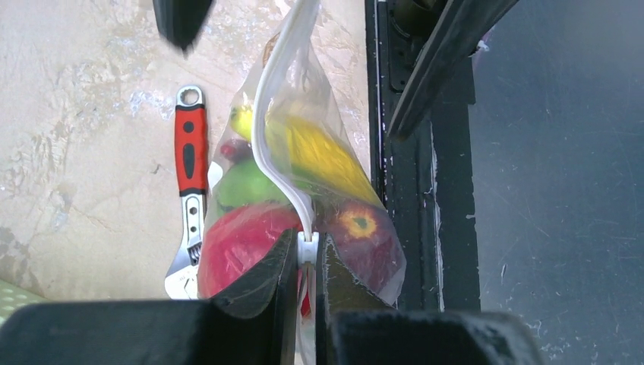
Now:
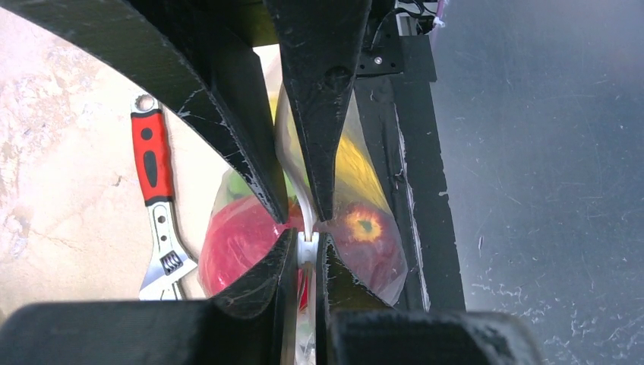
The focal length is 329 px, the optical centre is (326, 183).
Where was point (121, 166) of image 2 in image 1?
[160, 155]
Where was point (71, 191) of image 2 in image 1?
[111, 173]
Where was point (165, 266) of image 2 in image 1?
[191, 256]
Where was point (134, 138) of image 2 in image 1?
[176, 130]
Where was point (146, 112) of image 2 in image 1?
[190, 106]
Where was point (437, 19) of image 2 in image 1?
[481, 42]
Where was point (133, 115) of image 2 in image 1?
[177, 107]
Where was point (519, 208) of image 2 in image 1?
[546, 240]
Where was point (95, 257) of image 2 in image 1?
[127, 239]
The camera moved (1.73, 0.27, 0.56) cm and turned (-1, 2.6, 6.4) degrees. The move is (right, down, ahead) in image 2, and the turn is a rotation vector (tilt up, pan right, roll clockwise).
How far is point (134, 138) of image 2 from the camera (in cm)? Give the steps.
Match in image 1: (176, 130)
Lens distortion: small
With the camera's turn undone = (176, 130) rotated by (1, -2.6, -6.4) degrees = (152, 141)
Parallax in x = 152 - 134 = 18 px
Pixels from centre = 152 - 326 = -174 px
Depth = (focal length * move right - pixels from centre * move ahead) / parallax = (329 * 1.73 - (-174) * 0.56) / 18 = (569.17 - (-97.44)) / 18 = 666.61 / 18 = 37.0 cm
